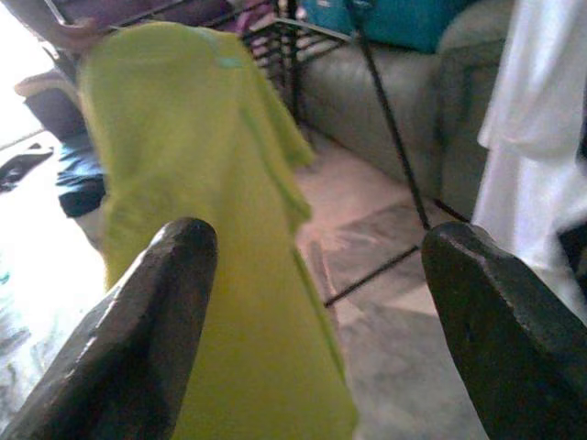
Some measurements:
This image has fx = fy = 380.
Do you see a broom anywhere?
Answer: no
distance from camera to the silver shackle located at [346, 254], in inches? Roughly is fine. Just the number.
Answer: silver shackle not found
Check whether the thin black rack leg located at [388, 118] lies at a greater depth than the surface at [570, 15].
Answer: yes
